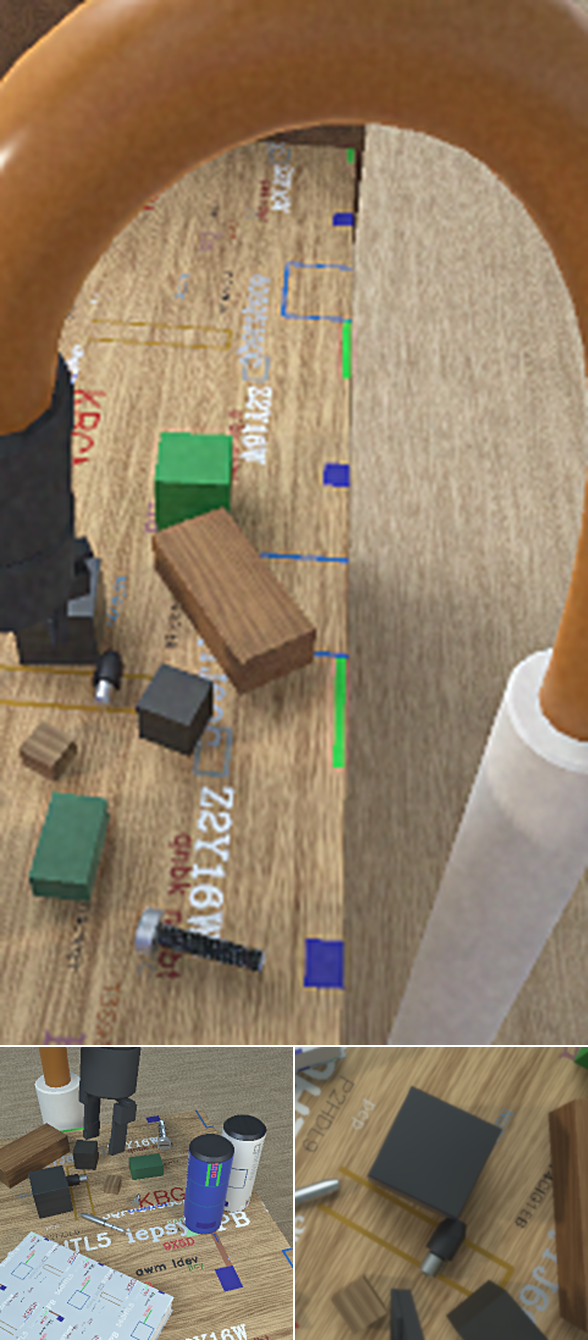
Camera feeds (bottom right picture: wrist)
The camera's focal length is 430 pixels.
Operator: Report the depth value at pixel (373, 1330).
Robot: 25.3 cm
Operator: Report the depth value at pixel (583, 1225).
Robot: 23.8 cm
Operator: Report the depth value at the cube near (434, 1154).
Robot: 21.2 cm
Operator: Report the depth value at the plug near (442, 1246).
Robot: 24.4 cm
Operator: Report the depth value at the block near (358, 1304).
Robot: 23.5 cm
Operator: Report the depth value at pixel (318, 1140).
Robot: 25.1 cm
